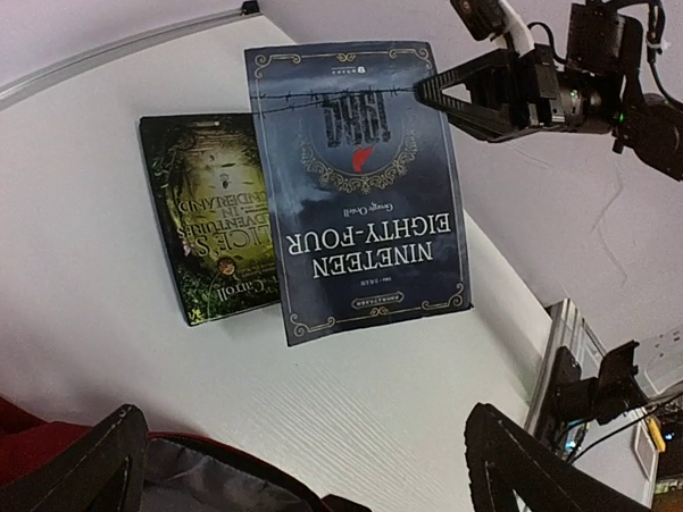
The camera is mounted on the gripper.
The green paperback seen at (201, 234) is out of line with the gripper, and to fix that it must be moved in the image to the right.
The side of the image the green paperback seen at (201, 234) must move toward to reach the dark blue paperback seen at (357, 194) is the right.
